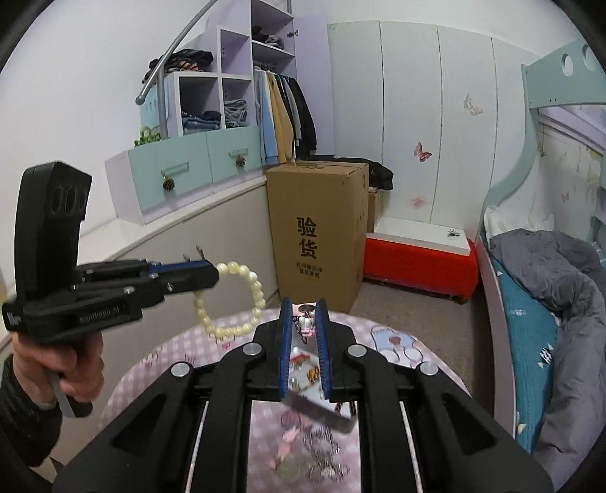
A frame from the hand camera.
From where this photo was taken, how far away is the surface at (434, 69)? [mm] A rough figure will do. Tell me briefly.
Around 982 mm.

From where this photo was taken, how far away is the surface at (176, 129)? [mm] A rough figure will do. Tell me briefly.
Around 755 mm.

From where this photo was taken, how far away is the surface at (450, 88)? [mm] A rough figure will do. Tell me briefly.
Around 999 mm.

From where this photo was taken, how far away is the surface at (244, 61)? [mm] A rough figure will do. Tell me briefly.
Around 960 mm.

